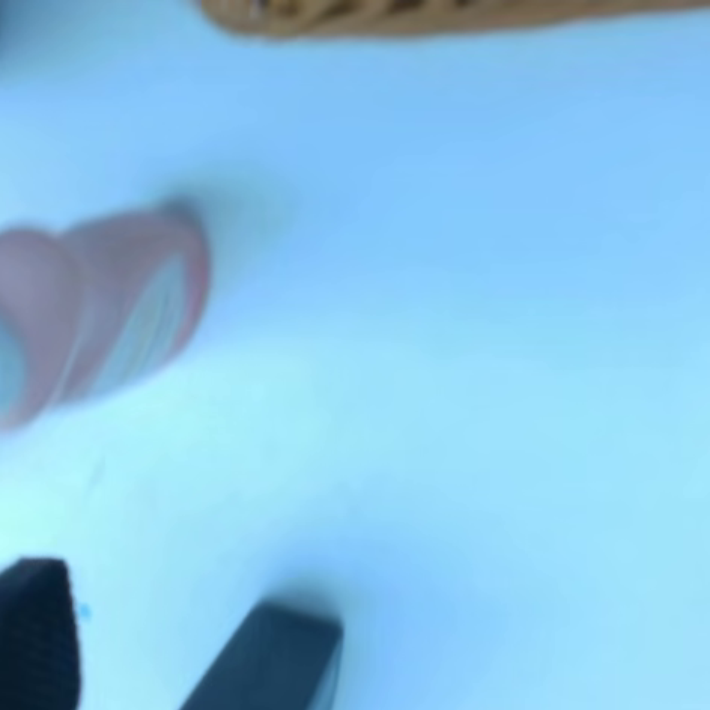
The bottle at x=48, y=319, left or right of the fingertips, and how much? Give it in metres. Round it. Around 0.08 metres to the left.
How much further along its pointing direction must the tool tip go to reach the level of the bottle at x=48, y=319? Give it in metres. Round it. Approximately 0.09 metres.
